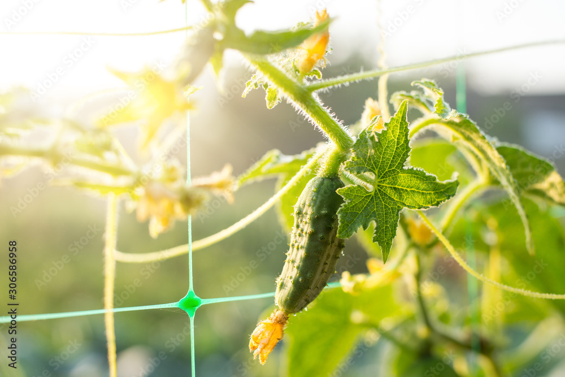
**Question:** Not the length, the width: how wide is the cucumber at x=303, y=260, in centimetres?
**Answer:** 2.3

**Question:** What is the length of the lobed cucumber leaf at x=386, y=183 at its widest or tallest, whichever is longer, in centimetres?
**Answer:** 7.2

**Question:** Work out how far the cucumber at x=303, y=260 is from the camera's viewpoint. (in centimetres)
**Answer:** 26.5

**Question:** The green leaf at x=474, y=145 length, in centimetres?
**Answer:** 10.7

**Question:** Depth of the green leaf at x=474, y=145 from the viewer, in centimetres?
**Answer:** 32.4

